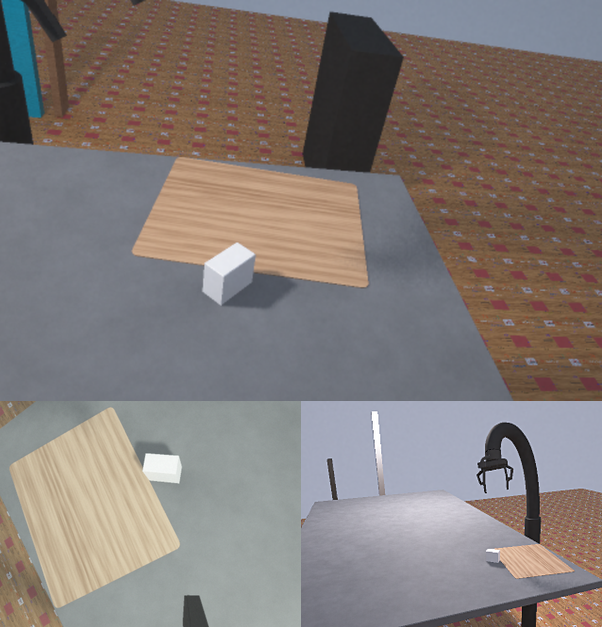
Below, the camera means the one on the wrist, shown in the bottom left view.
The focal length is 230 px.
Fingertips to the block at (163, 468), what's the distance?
Approximately 25.8 centimeters.
